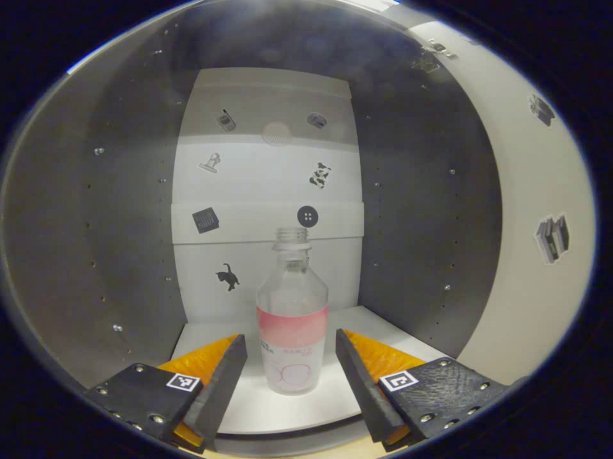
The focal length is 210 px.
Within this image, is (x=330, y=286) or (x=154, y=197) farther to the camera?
(x=330, y=286)

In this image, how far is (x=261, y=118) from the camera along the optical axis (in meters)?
0.141

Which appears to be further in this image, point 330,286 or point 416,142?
point 330,286

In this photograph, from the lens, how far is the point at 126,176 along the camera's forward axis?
0.200 ft

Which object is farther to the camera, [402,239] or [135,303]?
[402,239]

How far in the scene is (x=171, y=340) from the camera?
0.298ft

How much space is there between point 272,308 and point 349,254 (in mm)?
126

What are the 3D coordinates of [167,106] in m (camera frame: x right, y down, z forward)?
(-0.086, -0.092, 0.084)

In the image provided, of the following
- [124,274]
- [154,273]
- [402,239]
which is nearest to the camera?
[124,274]

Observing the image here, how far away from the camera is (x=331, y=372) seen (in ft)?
0.295

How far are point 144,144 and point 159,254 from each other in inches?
2.90

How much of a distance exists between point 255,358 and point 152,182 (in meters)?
0.134

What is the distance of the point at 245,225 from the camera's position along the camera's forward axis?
0.144 metres

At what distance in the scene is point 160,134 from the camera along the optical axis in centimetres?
8.8

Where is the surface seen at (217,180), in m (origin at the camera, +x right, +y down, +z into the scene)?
(-0.064, -0.041, 0.135)

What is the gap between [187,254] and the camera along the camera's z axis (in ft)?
0.426

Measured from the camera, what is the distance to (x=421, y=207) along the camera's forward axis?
0.380 ft

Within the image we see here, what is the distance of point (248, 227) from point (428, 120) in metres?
0.151

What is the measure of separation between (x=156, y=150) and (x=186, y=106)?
0.230 feet

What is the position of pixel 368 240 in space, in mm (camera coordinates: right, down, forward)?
(54, 10, 173)

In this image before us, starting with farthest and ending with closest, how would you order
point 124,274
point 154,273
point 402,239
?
point 402,239
point 154,273
point 124,274

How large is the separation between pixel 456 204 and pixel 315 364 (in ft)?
0.376

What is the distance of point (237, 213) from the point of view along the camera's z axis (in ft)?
0.464
